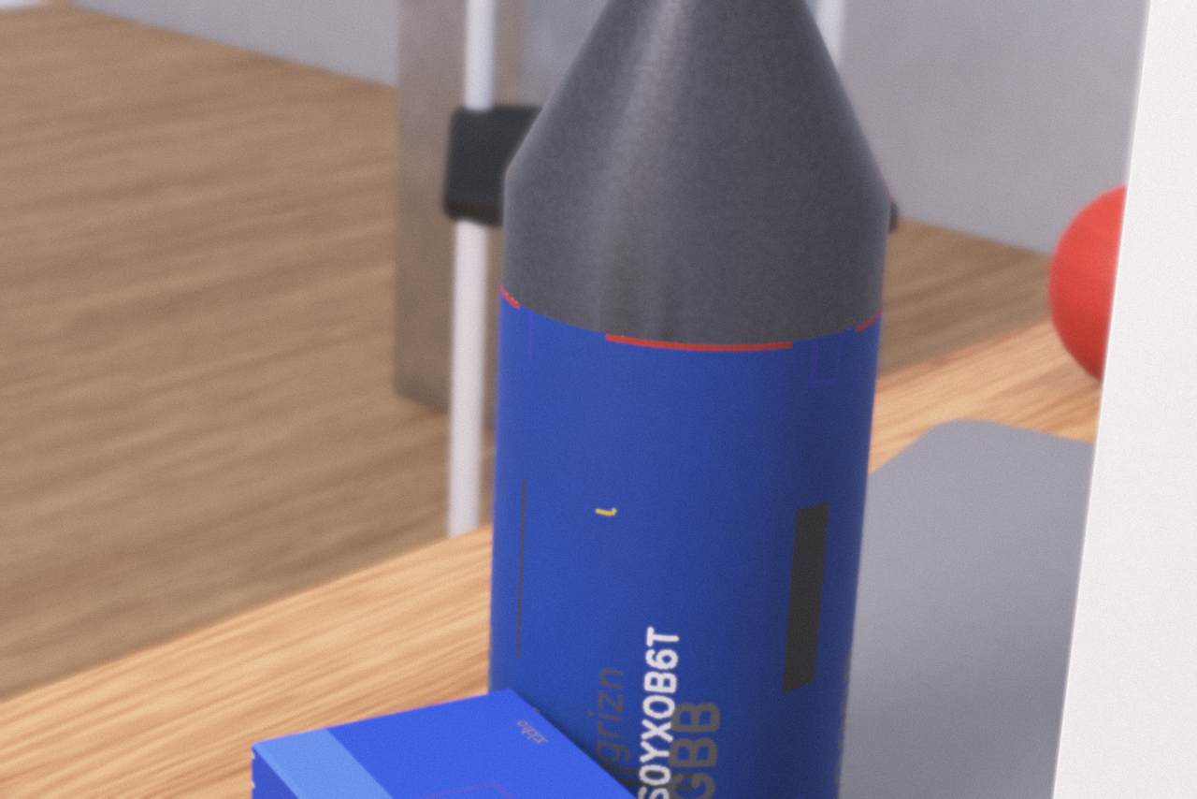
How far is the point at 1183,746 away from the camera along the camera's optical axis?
0.839 ft

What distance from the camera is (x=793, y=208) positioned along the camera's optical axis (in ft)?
1.136

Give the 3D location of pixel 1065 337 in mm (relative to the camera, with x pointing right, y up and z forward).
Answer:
(126, 17, 642)

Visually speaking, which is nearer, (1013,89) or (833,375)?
(833,375)

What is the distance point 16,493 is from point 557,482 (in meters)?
2.428

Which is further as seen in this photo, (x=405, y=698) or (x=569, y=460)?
(x=405, y=698)

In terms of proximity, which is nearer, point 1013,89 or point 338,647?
point 338,647

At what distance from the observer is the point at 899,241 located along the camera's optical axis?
3.904 metres

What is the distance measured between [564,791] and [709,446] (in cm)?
5.5

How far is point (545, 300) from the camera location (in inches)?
14.05

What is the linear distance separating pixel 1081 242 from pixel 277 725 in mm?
286

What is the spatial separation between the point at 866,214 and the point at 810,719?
3.24 inches

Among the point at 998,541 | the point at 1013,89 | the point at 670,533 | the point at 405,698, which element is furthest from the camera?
the point at 1013,89

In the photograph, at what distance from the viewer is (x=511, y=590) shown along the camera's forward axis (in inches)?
14.89

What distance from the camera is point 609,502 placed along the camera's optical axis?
1.178 ft

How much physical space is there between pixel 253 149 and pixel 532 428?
13.182ft

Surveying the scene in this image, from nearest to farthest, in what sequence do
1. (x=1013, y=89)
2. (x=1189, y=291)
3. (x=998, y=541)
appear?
(x=1189, y=291)
(x=998, y=541)
(x=1013, y=89)

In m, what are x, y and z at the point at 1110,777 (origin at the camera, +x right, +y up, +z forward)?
(0.057, -0.042, 0.262)

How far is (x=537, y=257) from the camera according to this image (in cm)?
35.7

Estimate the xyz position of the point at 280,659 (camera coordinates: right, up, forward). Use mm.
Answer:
(-63, -52, 472)

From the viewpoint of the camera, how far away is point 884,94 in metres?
4.034

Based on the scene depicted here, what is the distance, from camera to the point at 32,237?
12.132 feet

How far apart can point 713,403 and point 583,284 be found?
26 mm
